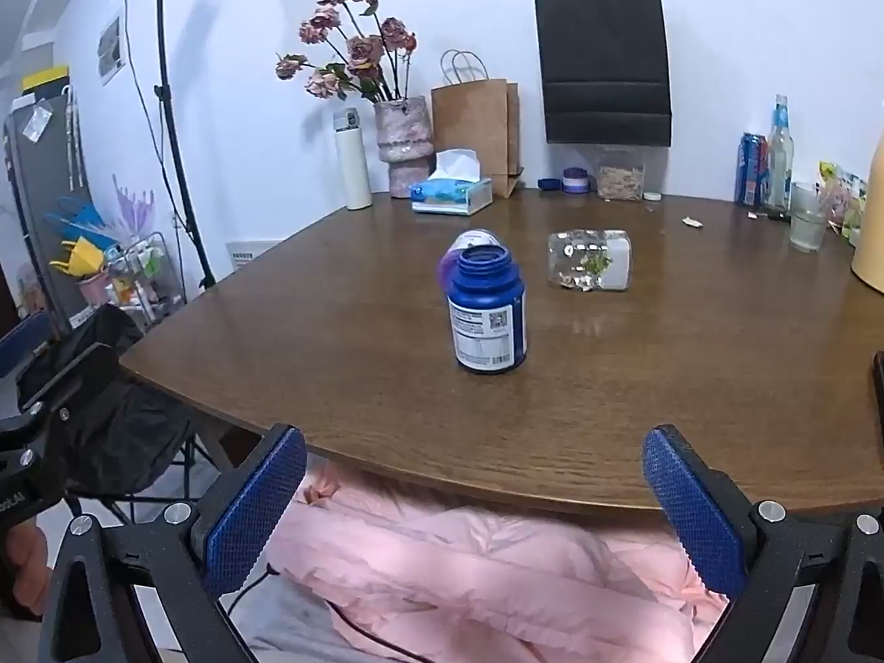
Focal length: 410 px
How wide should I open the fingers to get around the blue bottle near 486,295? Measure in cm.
Probably around 5.9 centimetres.
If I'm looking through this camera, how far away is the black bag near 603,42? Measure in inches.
It's 24.0 inches away.
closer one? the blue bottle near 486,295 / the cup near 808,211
Should be the blue bottle.
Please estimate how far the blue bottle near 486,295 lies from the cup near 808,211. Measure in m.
Close to 0.582 metres.
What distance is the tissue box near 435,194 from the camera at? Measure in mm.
I'd say 749 millimetres.
